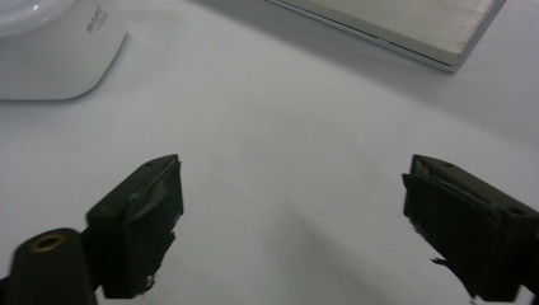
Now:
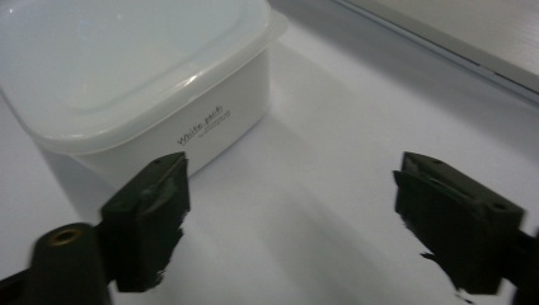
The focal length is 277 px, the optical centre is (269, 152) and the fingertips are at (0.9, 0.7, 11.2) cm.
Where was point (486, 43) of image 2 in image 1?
[380, 20]
